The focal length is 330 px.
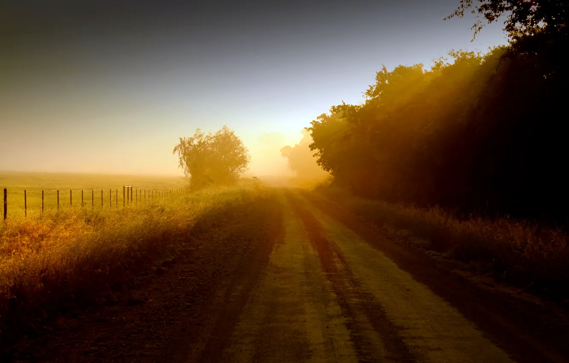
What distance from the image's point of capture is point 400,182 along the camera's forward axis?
20969 mm

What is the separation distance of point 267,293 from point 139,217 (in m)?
7.38

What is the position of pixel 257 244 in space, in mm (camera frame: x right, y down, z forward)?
(-909, 2146, 11188)

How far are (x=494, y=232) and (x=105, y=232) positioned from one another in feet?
36.2

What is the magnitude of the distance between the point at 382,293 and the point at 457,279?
2.35 meters

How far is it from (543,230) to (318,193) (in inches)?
1195

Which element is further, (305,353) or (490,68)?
(490,68)

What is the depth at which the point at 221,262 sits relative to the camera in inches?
350

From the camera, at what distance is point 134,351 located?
4211 millimetres

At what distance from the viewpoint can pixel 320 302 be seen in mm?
5836

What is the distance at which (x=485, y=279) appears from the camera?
7516 mm

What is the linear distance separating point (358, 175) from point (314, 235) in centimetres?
1806

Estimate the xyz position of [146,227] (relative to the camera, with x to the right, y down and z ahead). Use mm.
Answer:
(-4309, 1436, 10273)

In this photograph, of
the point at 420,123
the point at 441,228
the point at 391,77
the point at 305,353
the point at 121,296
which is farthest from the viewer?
the point at 391,77

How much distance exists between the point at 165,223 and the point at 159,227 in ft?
1.93

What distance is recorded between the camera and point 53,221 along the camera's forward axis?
44.8 feet

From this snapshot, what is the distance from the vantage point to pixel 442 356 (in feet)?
13.1

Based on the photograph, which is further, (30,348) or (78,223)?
(78,223)

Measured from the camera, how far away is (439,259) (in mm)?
9469

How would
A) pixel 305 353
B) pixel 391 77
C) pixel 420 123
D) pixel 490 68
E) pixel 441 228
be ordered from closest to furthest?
pixel 305 353
pixel 441 228
pixel 490 68
pixel 420 123
pixel 391 77

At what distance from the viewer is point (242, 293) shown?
630 cm

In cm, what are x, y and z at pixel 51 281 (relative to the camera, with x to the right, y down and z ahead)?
(-418, 179, 588)

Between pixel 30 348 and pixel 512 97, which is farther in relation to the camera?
pixel 512 97
